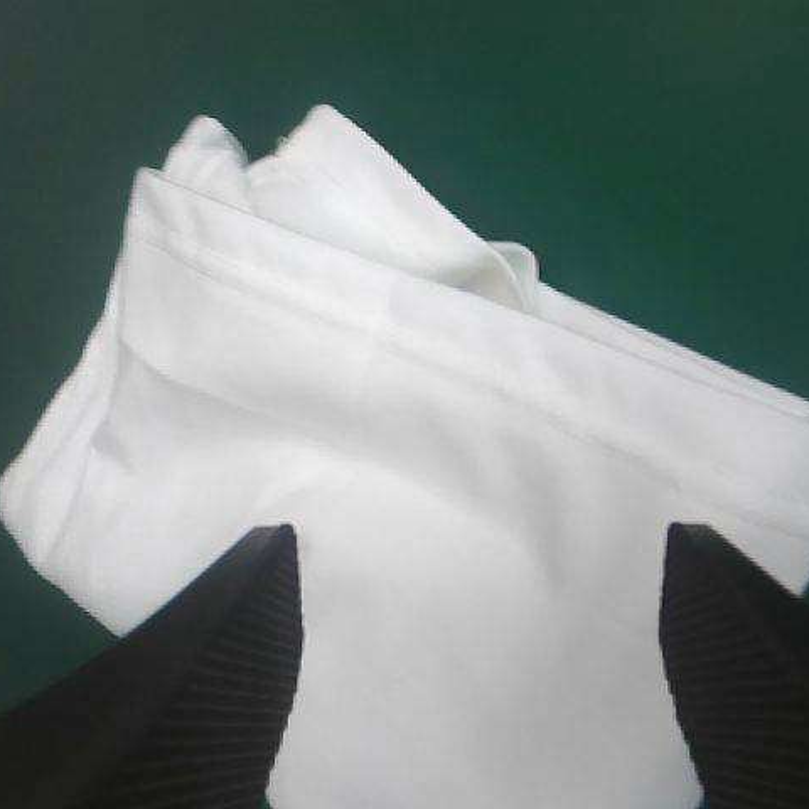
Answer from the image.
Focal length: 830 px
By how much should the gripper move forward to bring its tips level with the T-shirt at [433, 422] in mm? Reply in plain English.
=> Along the tool axis, the T-shirt at [433, 422] sits beyond the tool tip by 128 mm.
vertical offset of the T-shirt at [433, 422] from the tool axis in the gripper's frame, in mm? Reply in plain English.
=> For the arm to point straight at the T-shirt at [433, 422], its up/down shift in the end effector's frame is 33 mm down.
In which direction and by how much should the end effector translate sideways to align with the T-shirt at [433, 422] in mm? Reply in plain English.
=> The side offset from the fingertips to the T-shirt at [433, 422] works out to 11 mm to the left.
